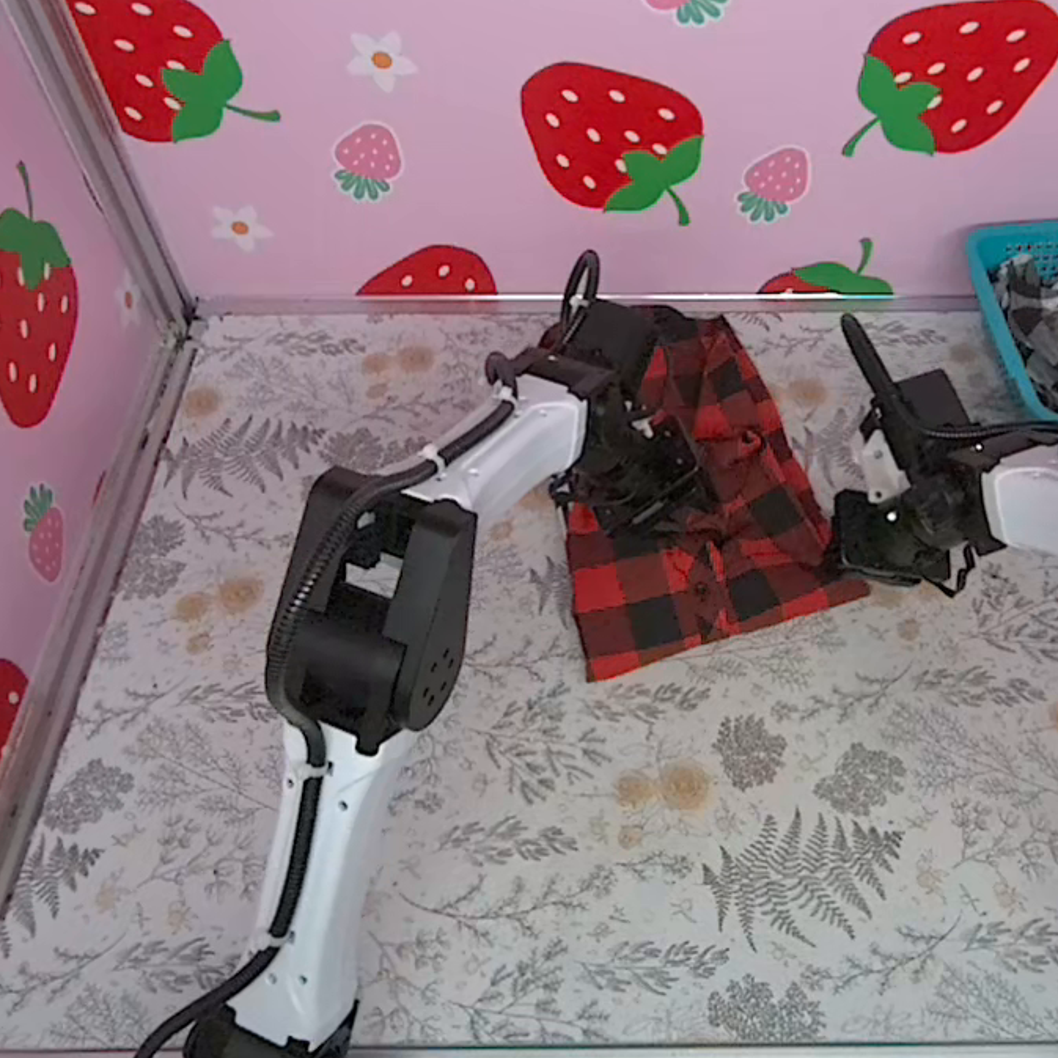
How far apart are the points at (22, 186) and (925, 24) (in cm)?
81.2
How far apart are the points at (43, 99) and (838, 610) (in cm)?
83.7
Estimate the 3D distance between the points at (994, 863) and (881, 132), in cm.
66.4
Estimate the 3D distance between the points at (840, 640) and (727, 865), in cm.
21.6
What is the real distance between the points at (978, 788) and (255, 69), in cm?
88.8
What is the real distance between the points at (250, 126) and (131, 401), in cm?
33.1
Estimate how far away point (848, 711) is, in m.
0.94
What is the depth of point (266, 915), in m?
0.64
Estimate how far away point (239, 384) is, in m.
1.17
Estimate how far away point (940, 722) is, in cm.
93.8
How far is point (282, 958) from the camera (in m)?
0.64
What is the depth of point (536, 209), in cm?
116.7
